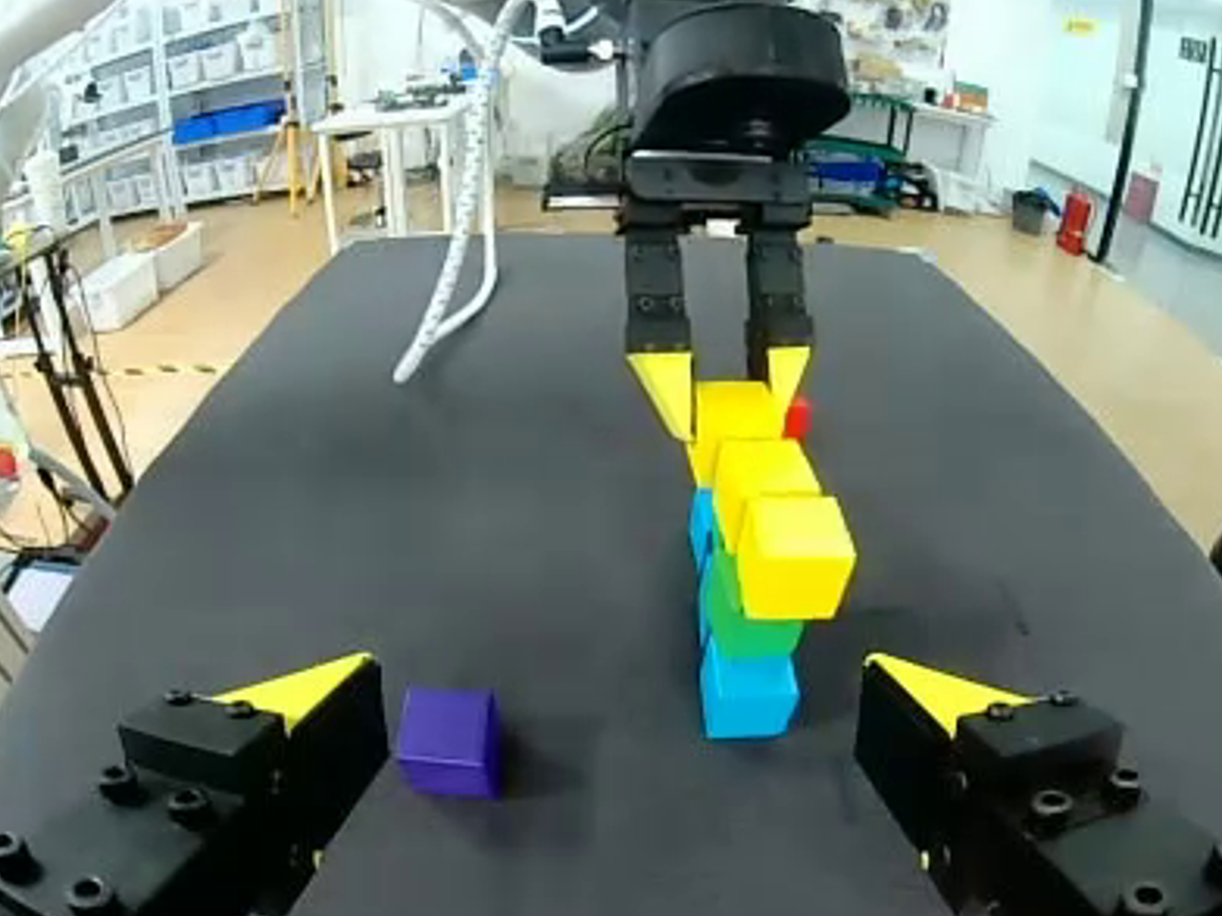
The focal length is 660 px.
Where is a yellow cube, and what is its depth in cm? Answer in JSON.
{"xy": [795, 558], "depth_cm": 19.2}
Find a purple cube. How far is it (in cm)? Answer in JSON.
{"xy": [448, 745], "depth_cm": 19.1}
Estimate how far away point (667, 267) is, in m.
0.256
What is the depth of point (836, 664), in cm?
26.1
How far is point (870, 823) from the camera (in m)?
0.199
